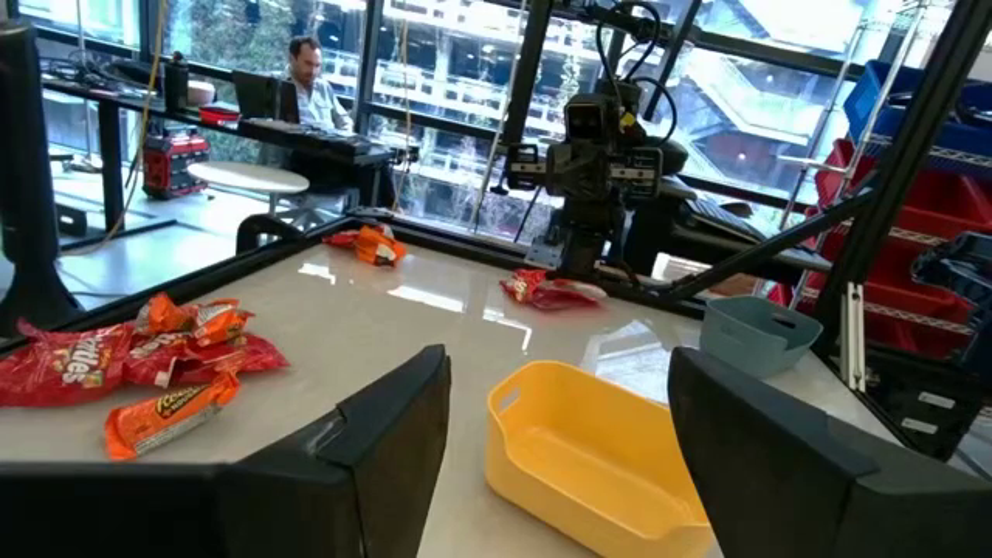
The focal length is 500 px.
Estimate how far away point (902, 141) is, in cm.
64.5
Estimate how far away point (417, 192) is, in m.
3.507
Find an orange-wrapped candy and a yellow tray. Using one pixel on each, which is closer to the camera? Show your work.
Orange-wrapped candy: at (149, 423), depth ≈ 29.7 cm
Yellow tray: at (583, 456), depth ≈ 37.4 cm
Comparison: 29.7 < 37.4
Answer: orange-wrapped candy
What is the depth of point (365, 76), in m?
3.360
